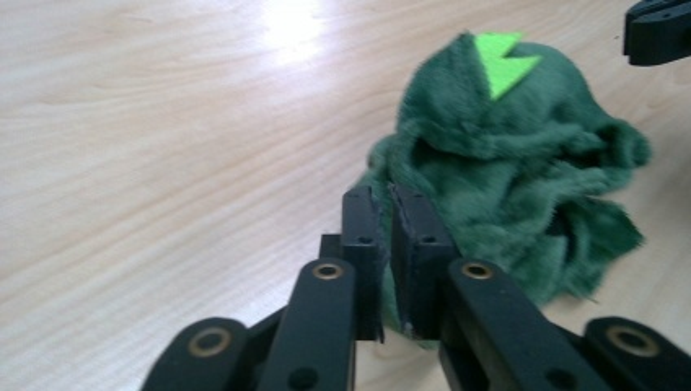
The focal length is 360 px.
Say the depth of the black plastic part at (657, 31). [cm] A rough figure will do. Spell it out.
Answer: sixteen centimetres
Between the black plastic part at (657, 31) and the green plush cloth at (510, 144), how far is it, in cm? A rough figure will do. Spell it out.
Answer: nine centimetres
